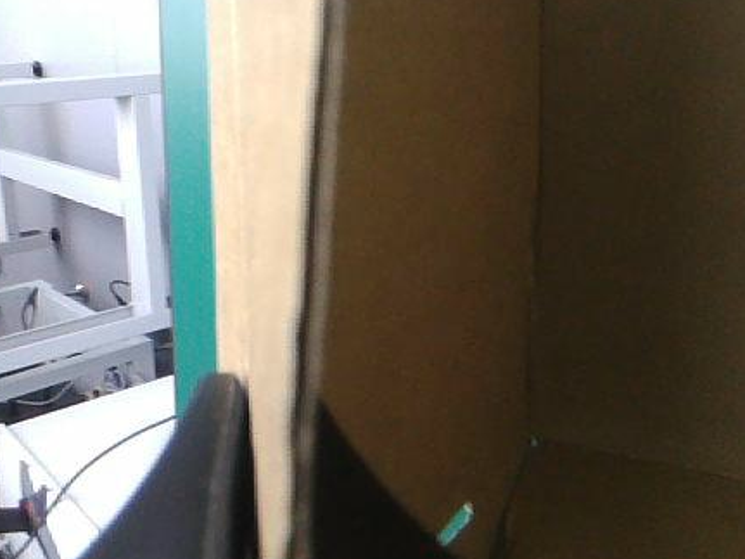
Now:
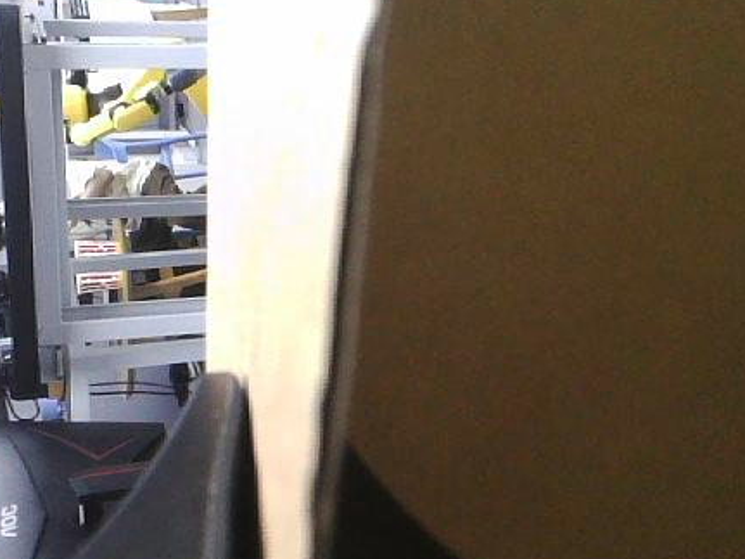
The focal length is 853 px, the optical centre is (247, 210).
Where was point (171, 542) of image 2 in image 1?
on the gripper
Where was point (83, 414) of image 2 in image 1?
out of view
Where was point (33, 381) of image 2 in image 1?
out of view
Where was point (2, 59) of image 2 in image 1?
out of view
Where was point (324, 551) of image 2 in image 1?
on the gripper
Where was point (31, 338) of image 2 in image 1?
out of view
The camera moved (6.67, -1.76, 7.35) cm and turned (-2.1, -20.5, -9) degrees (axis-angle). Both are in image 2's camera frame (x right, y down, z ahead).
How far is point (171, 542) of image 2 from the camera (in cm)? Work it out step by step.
In image 1: it moves with the camera, so can't triangulate
Depth ~ 7.6 cm
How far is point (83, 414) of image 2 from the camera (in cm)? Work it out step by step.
In image 1: out of view, so can't triangulate
Depth ~ 226.2 cm
